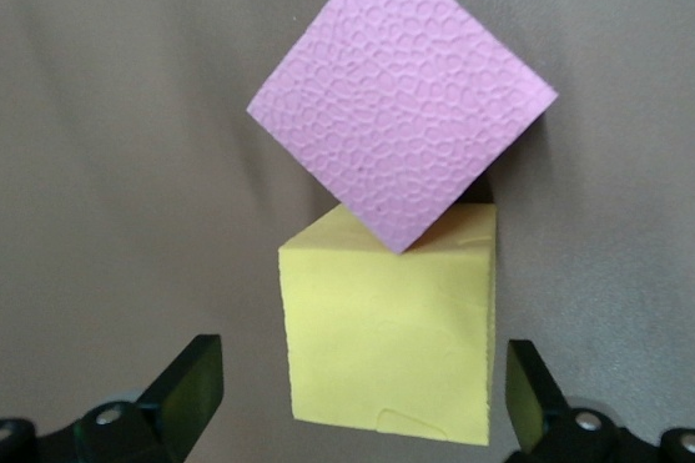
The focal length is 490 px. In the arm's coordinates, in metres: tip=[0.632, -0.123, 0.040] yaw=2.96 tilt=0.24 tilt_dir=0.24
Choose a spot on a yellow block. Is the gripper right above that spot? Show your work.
Yellow block: pixel (389, 332)
Spot straight below the gripper: (365, 364)
Gap right in the picture ≈ 0.012 m
Gap up in the picture ≈ 0.021 m
Picture right, in the arm's axes = (cos(yaw), sin(yaw)) = (cos(2.96), sin(2.96)) = (-0.984, 0.181)
Picture up, in the arm's axes = (-sin(yaw), cos(yaw)) = (-0.181, -0.984)
Move = gap right × picture right + gap up × picture up = 0.012 × (-0.984, 0.181) + 0.021 × (-0.181, -0.984) = (-0.016, -0.018) m
New position = tip + move = (0.632, -0.123) + (-0.016, -0.018) = (0.616, -0.141) m
Distance to move = √((-0.016)² + (-0.018)²) = 0.024 m
Lined up (within 0.02 m)? 0.024 ≥ 0.02, so no
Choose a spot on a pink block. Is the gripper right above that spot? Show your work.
Pink block: pixel (396, 100)
Spot straight below the gripper: (365, 364)
Gap right in the picture ≈ 0.017 m
Gap up in the picture ≈ 0.089 m
Picture right, in the arm's axes = (cos(yaw), sin(yaw)) = (cos(2.96), sin(2.96)) = (-0.984, 0.181)
Picture up, in the arm's axes = (-sin(yaw), cos(yaw)) = (-0.181, -0.984)
Move = gap right × picture right + gap up × picture up = 0.017 × (-0.984, 0.181) + 0.089 × (-0.181, -0.984) = (-0.033, -0.084) m
New position = tip + move = (0.632, -0.123) + (-0.033, -0.084) = (0.599, -0.207) m
Distance to move = √((-0.033)² + (-0.084)²) = 0.090 m
Lined up (within 0.02 m)? 0.090 ≥ 0.02, so no
